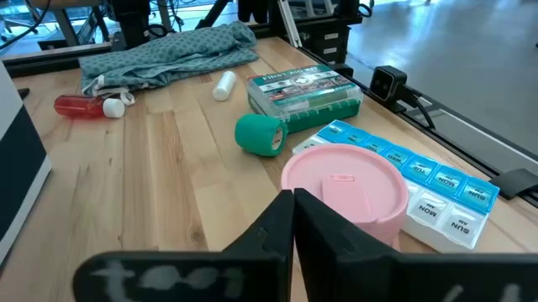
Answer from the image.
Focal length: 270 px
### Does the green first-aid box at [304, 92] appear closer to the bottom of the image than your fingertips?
No.

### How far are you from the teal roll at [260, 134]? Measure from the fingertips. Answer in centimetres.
22.9 cm.

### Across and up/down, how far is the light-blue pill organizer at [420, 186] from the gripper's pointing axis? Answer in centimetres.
Right: 13.5 cm / down: 6.4 cm.

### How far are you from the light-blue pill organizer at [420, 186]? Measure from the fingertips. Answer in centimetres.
20.5 cm.

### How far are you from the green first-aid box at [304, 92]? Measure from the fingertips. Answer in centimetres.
30.3 cm.

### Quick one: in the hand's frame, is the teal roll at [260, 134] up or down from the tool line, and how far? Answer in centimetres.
Down: 3.6 cm.

